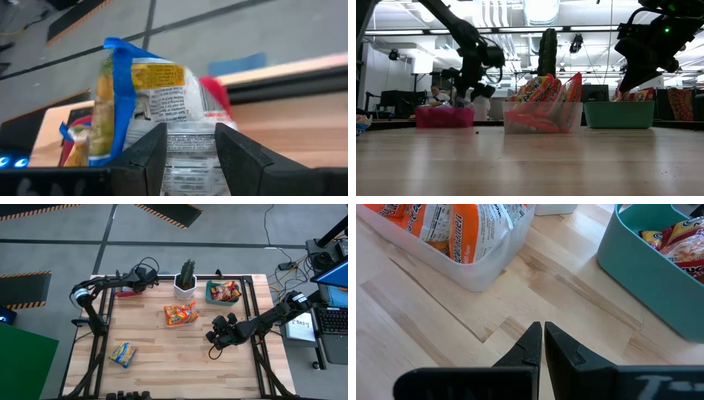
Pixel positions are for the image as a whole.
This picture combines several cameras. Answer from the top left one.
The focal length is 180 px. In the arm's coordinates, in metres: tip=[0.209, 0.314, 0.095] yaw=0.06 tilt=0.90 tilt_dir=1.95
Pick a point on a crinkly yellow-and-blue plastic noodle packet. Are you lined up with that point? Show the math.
Crinkly yellow-and-blue plastic noodle packet: at (136, 103)
Where the gripper would land if lowered vertically: (191, 130)
Error right in the image ≈ -0.030 m
Error up in the image ≈ 0.015 m
Image right, in the arm's axes = (cos(yaw), sin(yaw)) = (cos(0.06), sin(0.06)) = (0.998, 0.060)
Image up, in the arm's axes = (-sin(yaw), cos(yaw)) = (-0.060, 0.998)
Move = error right · image right + error up · image up = -0.030 · (0.998, 0.060) + 0.015 · (-0.060, 0.998) = (-0.031, 0.013) m
Target = tip + move = (0.209, 0.314) + (-0.031, 0.013) = (0.178, 0.327) m
Distance to move = √((-0.031)² + 0.013²) = 0.034 m
Lined up (within 0.02 m)? 0.034 ≥ 0.02, so no
